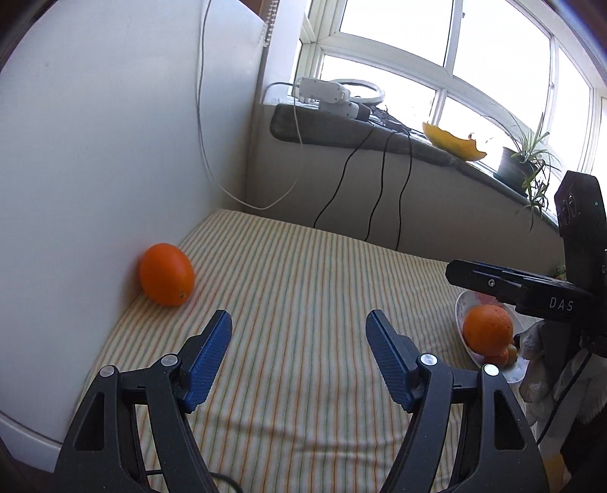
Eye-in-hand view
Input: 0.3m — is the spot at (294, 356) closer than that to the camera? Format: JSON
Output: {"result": true}
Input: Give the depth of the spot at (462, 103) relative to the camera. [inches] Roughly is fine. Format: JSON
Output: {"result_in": 33}
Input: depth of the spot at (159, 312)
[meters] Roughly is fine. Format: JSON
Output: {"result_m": 0.22}
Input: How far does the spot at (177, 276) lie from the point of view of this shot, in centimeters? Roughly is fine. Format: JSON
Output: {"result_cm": 22}
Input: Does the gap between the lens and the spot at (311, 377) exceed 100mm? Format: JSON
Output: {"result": true}
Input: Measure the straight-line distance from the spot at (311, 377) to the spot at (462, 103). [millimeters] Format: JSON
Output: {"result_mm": 1431}
